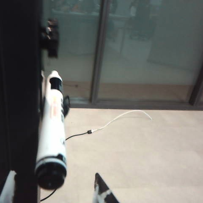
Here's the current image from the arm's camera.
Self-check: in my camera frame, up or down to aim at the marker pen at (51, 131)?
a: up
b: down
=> a
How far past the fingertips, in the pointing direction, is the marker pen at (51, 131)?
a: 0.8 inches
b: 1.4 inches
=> a
